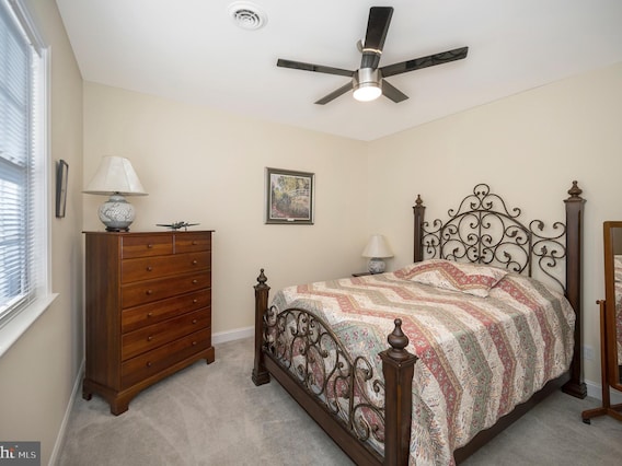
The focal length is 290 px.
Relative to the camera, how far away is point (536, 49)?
2.03 m

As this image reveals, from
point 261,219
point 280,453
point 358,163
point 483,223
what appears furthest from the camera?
point 358,163

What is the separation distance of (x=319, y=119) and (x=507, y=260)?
99.3 inches

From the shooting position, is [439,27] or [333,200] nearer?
[439,27]

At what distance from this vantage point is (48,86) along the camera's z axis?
1575 millimetres

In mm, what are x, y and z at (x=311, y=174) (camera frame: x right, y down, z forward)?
(12, -774, 3832)

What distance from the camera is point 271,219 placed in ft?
11.7

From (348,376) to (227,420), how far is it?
1.00 m

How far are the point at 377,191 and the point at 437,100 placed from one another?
5.17 feet

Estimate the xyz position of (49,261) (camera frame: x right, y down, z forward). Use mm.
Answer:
(-1420, 157, 1606)

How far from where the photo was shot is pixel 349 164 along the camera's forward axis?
4.21 meters

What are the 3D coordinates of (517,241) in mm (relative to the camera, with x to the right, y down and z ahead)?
(1958, 77, 2723)

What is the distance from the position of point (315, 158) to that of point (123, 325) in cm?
283

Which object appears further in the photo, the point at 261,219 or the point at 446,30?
the point at 261,219

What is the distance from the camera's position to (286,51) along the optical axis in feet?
6.93

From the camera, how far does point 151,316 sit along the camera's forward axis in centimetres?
227

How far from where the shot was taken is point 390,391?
1259 millimetres

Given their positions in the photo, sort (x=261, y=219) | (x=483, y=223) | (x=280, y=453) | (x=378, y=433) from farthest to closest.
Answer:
(x=261, y=219) → (x=483, y=223) → (x=280, y=453) → (x=378, y=433)

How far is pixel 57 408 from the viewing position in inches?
67.9

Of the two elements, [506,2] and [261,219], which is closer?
[506,2]

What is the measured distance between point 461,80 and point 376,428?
2.66m

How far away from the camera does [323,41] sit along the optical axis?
6.46 feet

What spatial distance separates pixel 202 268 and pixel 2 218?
153 cm
